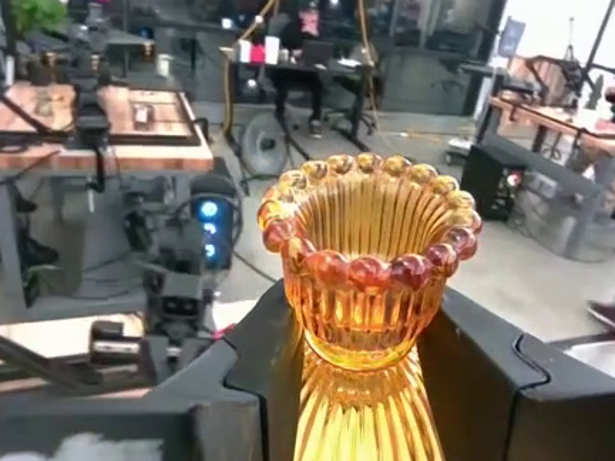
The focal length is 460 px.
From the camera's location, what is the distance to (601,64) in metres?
3.806

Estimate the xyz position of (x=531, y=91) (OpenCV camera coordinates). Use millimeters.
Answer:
(1854, -1145, 3727)

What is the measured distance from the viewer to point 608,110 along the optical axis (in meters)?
3.294

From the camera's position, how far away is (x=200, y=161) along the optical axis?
5.332 feet

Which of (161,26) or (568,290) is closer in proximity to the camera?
(568,290)

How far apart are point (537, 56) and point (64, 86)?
12.520 ft

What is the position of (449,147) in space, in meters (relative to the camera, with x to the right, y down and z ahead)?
(1.494, -0.875, 4.803)

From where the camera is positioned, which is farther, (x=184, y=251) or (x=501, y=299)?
(x=501, y=299)

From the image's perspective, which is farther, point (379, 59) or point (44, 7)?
point (379, 59)

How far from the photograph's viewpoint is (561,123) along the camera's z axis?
319.2cm

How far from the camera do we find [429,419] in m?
0.101

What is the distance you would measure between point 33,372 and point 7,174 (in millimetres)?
1041

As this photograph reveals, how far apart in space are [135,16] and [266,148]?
1896mm

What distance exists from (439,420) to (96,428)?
6.9 centimetres

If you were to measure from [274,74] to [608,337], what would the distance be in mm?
3470

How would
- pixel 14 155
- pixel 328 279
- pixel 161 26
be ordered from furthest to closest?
pixel 161 26 > pixel 14 155 > pixel 328 279

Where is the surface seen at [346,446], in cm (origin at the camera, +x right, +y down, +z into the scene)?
(0.9, 4.8, 10.3)

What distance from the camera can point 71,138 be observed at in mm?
1587

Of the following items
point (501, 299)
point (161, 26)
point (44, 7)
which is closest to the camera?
point (44, 7)

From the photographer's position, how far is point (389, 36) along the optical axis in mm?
4942

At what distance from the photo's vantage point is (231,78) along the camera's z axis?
4.285 metres

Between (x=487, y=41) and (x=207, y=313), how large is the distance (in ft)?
17.660

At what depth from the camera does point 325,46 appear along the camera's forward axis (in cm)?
436.5
